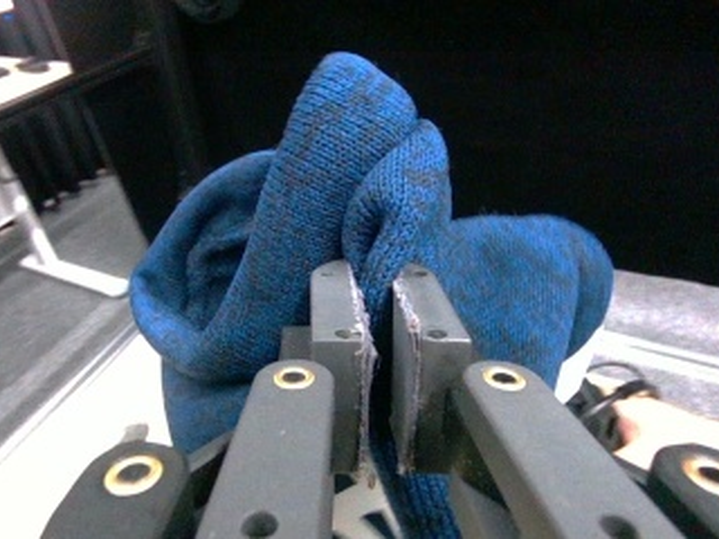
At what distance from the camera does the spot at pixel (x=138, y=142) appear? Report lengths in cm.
142.3cm
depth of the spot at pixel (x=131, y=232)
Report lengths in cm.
196.9cm
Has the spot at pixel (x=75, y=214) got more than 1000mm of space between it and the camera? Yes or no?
yes
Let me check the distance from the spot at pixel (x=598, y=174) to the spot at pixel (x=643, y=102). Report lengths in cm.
20.0cm
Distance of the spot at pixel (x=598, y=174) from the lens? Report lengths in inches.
52.3in
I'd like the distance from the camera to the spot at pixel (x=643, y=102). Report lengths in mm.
1196mm
